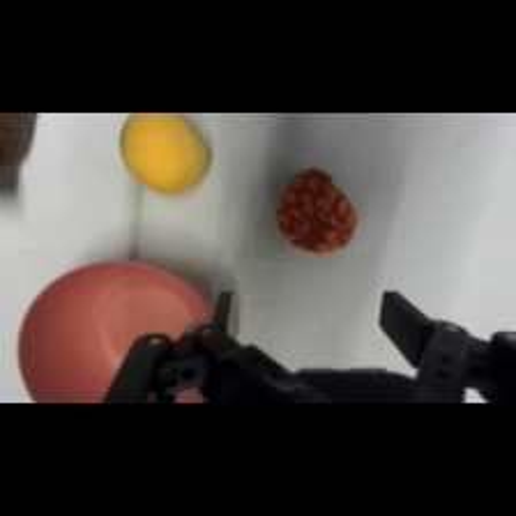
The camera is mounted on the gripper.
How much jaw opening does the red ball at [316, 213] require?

Something like 5.8 cm.

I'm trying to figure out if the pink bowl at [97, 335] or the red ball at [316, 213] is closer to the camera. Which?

The red ball is closer.

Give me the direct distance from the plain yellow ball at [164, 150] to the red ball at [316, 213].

I get 12.4 cm.

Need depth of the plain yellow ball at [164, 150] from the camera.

It's roughly 20.3 cm from the lens.

